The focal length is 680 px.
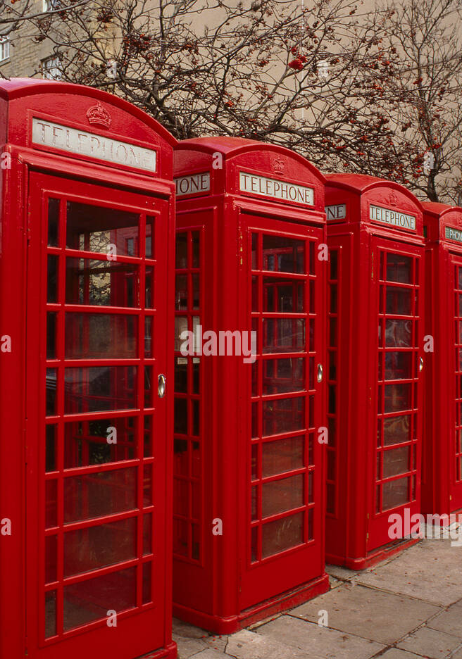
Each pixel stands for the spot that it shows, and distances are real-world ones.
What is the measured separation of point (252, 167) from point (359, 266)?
1.35 metres

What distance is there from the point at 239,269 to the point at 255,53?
8.41m

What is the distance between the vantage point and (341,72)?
25.2 feet

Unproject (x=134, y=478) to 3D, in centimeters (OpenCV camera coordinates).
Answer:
(-49, 75, 342)

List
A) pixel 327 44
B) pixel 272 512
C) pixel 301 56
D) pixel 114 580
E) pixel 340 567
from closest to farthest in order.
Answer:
pixel 114 580 < pixel 272 512 < pixel 340 567 < pixel 301 56 < pixel 327 44

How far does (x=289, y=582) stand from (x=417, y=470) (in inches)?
76.1

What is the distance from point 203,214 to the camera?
13.1 ft

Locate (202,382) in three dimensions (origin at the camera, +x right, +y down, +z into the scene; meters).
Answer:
(-0.17, 0.31, 4.01)

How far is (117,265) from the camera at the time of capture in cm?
341

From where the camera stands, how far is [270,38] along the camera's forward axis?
282 inches

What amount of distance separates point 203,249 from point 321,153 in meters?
4.75

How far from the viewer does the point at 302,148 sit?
8353mm

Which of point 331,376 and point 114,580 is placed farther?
point 331,376

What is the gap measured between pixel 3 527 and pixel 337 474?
292 cm

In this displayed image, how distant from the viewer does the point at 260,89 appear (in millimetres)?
7128

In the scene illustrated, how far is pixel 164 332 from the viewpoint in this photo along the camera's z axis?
3.54 metres

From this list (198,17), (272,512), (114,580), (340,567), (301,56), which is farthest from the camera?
(198,17)

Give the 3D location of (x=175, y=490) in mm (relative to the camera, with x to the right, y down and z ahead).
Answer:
(-344, 1001, 4196)

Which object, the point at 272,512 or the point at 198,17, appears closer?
the point at 272,512

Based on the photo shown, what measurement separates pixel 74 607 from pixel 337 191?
349 centimetres

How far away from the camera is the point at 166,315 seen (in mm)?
3551

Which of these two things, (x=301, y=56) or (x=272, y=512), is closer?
(x=272, y=512)

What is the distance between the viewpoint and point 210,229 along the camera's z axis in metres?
3.96
